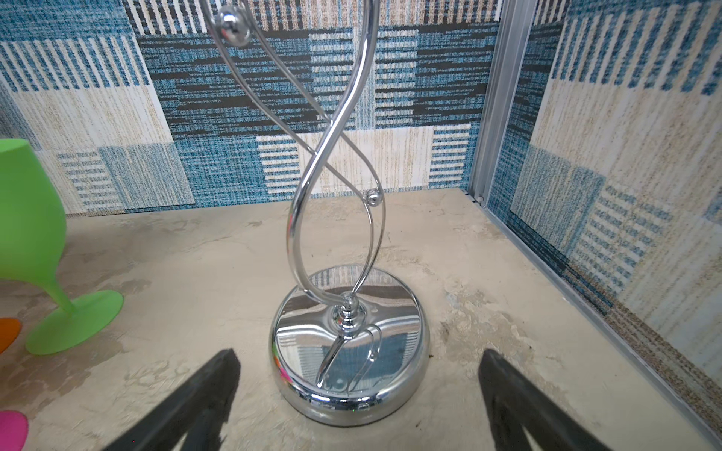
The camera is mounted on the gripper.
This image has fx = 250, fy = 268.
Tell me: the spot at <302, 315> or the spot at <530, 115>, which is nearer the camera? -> the spot at <302, 315>
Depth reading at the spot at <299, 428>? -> around 18.9 centimeters
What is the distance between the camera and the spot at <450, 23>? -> around 39.7 centimeters
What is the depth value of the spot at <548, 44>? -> around 34.8 centimeters
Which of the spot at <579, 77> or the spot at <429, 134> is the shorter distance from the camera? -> the spot at <579, 77>
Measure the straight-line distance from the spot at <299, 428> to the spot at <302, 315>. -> around 8.4 centimeters
